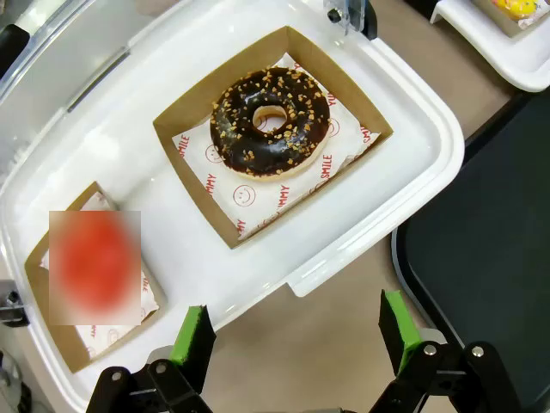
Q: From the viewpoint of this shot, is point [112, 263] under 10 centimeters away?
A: nope
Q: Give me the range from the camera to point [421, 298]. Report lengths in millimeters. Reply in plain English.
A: Measured from the camera, point [421, 298] is 223 millimeters away.
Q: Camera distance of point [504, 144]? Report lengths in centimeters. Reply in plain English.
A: The z-distance from the camera to point [504, 144] is 22.5 centimeters.
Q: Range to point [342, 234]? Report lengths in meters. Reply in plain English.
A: The range from the camera to point [342, 234] is 0.233 meters.
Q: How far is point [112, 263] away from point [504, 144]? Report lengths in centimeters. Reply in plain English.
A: The distance separating point [112, 263] and point [504, 144] is roughly 35.7 centimeters.
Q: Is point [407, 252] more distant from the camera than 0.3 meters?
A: nope
